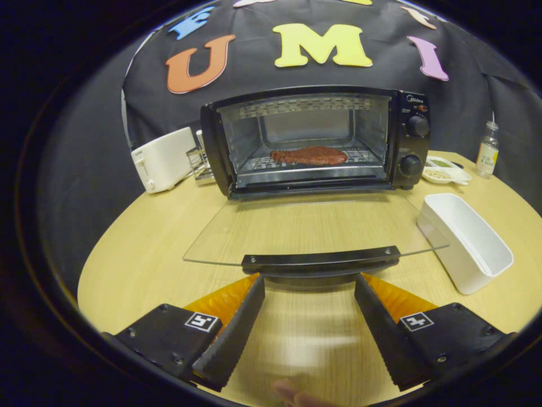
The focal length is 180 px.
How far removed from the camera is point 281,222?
0.25 metres

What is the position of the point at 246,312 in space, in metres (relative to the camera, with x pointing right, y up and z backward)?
(-0.020, -0.078, -0.096)

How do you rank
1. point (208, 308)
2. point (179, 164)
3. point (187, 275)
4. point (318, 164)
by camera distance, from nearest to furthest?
point (208, 308) → point (187, 275) → point (318, 164) → point (179, 164)

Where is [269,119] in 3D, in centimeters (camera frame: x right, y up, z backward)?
(-1.5, 24.3, -41.7)

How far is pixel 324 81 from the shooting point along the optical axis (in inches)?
18.19

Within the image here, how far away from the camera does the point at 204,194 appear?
1.233 feet

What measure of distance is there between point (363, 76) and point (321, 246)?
66.2cm

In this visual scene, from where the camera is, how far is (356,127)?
1.191ft

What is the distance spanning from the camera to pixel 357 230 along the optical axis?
0.21m

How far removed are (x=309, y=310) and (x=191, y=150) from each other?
0.44 meters

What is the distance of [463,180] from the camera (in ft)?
0.72

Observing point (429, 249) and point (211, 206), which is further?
point (211, 206)

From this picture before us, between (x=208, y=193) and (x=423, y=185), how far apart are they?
44.4 centimetres

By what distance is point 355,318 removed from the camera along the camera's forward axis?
0.11 m

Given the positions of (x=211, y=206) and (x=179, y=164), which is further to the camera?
(x=179, y=164)

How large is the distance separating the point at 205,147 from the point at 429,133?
341 mm

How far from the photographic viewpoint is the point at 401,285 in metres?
0.13
